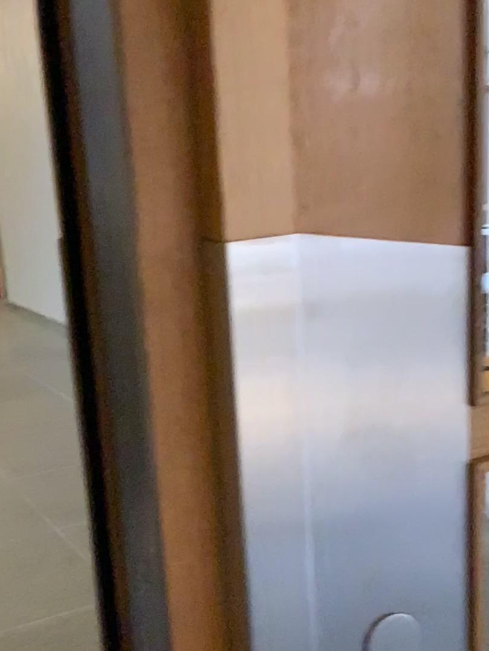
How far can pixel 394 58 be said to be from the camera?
568 millimetres

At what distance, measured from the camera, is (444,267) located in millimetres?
597

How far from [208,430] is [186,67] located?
0.19 m

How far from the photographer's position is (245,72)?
51cm

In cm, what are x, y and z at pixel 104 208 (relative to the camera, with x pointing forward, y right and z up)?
(51, -7, 6)

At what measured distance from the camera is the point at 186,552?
0.54 m

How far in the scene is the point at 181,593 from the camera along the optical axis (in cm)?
54

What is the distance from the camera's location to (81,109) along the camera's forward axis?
1.62ft

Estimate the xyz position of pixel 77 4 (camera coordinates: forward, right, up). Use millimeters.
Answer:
(473, -81, 154)

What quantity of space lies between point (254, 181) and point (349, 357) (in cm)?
12

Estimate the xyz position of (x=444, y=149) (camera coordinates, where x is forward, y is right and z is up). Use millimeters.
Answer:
(589, 120, 105)

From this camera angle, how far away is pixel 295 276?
55cm

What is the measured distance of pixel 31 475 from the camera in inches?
166

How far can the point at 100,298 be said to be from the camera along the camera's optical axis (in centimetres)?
53

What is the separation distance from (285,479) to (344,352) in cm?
8
